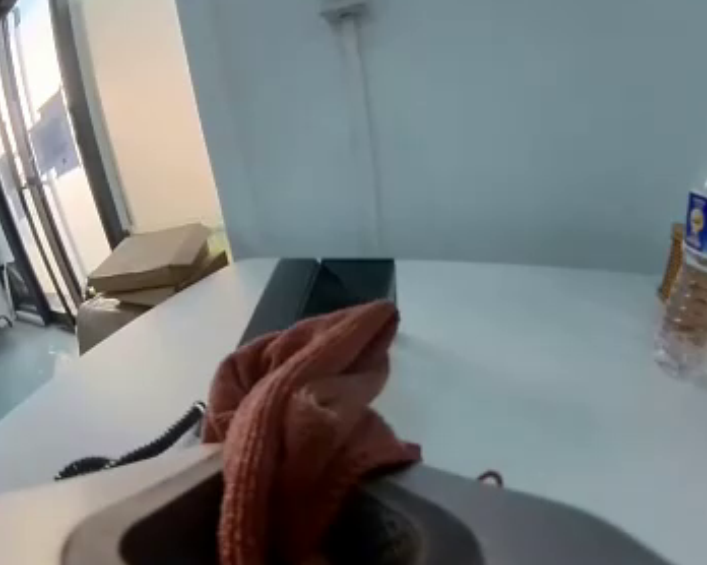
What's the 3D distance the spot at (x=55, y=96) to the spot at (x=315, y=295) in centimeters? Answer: 180.6cm.
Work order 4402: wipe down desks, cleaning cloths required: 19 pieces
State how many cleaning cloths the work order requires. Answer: 19 pieces
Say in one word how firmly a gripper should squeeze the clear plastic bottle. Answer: gently
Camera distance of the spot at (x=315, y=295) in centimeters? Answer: 26.9cm.
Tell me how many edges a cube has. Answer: 12 edges
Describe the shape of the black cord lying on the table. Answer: coiled, like a spring
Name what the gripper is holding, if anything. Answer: a reddish-brown cloth
